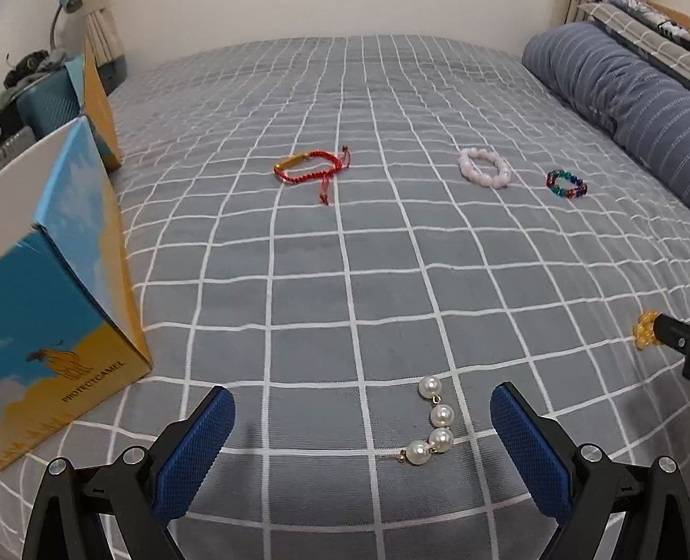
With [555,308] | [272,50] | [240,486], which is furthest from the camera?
[272,50]

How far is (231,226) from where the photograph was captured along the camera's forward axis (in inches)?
9.43

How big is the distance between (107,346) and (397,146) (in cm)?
33.8

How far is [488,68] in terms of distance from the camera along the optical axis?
72.7 cm

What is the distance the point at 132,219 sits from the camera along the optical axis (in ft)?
0.859

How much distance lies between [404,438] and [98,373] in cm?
17.1

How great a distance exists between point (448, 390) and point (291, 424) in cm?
8.2

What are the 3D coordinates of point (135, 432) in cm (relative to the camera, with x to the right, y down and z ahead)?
(-11.9, 8.2, 13.3)

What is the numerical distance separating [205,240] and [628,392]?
0.323 meters

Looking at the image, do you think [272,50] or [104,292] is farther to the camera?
[272,50]

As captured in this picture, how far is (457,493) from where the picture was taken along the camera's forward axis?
0.111m

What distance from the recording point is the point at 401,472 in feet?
0.401

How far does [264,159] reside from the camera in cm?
32.6

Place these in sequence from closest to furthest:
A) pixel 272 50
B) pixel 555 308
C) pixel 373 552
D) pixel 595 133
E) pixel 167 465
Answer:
pixel 167 465, pixel 373 552, pixel 555 308, pixel 595 133, pixel 272 50

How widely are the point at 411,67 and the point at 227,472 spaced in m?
0.904

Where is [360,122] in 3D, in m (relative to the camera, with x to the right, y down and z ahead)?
(0.019, -0.222, 0.408)

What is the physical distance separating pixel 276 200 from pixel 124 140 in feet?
1.642

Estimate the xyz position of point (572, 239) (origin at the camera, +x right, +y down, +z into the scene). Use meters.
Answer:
(0.204, -0.040, 0.231)

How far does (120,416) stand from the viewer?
139 mm

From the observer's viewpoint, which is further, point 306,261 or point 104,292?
point 306,261

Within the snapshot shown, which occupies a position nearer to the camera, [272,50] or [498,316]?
[498,316]

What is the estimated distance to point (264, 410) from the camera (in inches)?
5.78

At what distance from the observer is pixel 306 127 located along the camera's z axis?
0.395m
